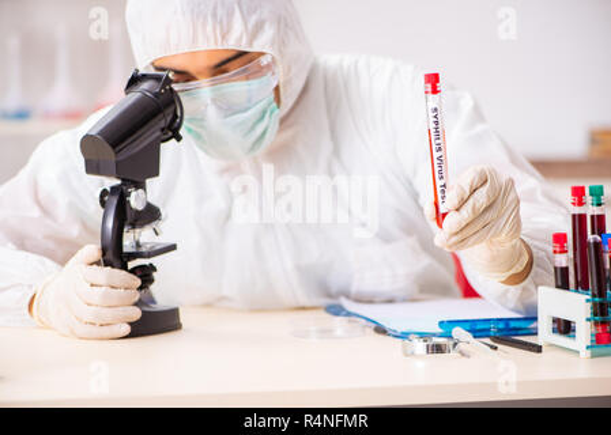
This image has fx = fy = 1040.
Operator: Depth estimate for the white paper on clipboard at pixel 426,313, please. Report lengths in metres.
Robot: Around 1.223 m.
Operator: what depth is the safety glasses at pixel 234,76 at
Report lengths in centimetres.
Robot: Around 130.7 cm.
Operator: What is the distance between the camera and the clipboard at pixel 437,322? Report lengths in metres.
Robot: Around 1.156 m.
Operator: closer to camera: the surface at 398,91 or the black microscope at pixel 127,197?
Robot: The black microscope at pixel 127,197.
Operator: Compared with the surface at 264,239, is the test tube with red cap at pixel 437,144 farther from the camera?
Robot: No.
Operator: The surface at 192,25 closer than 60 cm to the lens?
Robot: No.
